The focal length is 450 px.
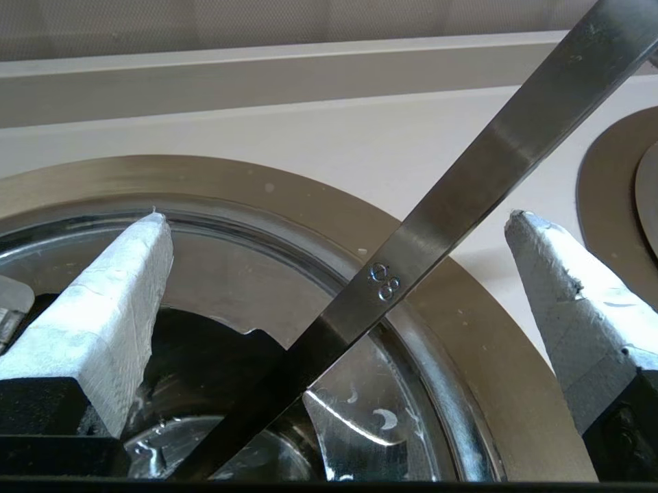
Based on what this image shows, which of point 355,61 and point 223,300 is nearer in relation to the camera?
point 223,300

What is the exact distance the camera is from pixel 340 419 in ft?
0.468

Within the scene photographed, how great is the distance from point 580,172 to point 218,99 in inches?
7.82

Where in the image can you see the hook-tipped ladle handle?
[480, 158]

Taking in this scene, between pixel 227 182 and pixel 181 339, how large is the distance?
0.267 feet

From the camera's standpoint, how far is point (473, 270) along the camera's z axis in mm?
193

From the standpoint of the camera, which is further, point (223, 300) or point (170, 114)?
point (170, 114)

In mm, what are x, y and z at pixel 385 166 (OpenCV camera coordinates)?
(29, -42, 233)

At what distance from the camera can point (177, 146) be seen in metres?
0.233

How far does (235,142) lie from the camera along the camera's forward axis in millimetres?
238

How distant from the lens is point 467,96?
0.280 m

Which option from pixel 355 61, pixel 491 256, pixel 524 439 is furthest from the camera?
pixel 355 61

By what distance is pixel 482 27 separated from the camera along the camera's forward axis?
0.287 meters

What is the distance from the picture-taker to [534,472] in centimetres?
13.5

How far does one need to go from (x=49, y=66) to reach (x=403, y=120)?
0.193 metres

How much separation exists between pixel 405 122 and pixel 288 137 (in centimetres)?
6.9

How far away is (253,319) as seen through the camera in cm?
16.4

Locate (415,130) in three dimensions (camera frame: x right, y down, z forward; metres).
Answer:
(0.048, -0.066, 0.255)
